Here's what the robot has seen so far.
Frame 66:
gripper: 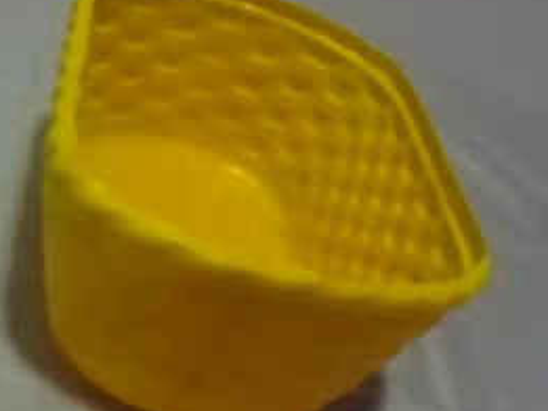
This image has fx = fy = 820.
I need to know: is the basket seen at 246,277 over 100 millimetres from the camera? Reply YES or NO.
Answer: YES
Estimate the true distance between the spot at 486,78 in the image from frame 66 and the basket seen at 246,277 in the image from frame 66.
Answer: roughly 540 millimetres
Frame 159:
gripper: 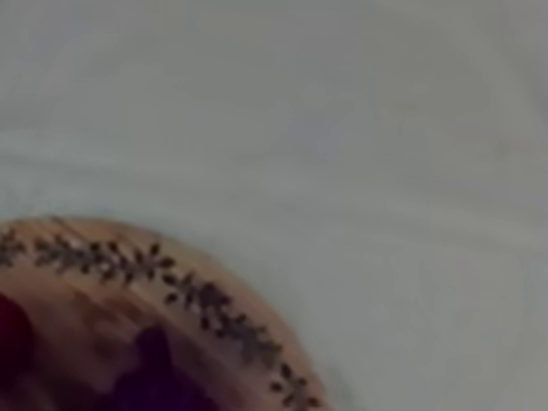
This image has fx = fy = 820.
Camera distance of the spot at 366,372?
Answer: roughly 433 millimetres
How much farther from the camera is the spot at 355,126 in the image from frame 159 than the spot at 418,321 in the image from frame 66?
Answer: 188 millimetres
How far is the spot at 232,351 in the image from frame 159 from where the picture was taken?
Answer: roughly 417 millimetres
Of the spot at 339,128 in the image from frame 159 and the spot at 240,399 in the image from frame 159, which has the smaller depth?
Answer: the spot at 240,399 in the image from frame 159
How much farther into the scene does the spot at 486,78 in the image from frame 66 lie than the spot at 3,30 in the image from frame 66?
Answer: roughly 238 millimetres
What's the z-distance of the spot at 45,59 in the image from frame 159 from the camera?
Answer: roughly 477 millimetres
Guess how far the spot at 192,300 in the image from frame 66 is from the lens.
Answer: roughly 268 millimetres
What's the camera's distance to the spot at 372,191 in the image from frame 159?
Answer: roughly 472 millimetres
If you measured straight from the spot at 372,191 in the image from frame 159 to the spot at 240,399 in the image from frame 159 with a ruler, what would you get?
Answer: roughly 144 millimetres
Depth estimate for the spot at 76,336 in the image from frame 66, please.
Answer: roughly 305 millimetres
